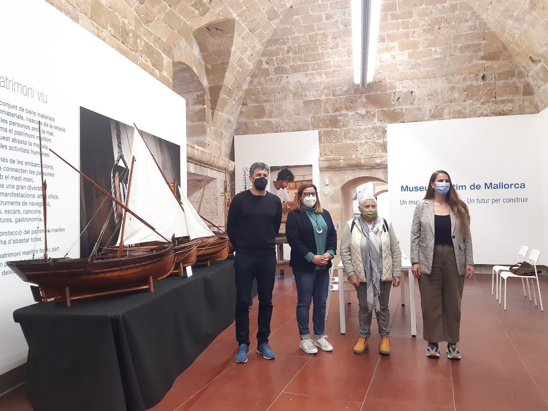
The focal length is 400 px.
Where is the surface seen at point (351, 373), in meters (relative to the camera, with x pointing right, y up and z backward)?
(0.59, -1.29, -3.07)

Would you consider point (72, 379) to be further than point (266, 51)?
No

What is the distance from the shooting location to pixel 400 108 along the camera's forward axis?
28.4 feet

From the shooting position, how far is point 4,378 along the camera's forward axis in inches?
112

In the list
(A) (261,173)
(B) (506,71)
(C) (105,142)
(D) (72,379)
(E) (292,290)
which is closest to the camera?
(D) (72,379)

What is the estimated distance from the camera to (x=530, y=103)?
8.02 metres

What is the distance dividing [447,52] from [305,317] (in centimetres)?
723

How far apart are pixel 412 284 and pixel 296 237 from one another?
1.43 metres

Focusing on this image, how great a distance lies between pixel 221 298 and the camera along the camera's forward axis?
4082 mm

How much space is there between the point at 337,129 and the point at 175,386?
7.25 metres

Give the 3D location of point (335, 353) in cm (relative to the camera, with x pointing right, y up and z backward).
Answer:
(54, -130, -350)

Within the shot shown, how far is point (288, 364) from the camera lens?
128 inches

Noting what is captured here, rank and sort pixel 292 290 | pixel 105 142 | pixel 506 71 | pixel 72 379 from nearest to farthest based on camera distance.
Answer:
pixel 72 379 < pixel 105 142 < pixel 292 290 < pixel 506 71

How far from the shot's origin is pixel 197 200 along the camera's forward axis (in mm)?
8539

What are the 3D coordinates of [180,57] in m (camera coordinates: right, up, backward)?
(-1.67, 2.62, -7.07)

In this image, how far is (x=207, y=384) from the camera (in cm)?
290

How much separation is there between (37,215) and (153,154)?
210 cm

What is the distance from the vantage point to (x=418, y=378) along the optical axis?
294cm

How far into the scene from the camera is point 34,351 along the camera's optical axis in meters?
2.36

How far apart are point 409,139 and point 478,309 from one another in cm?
432

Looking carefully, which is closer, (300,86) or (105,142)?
(105,142)

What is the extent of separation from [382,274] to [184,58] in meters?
5.66
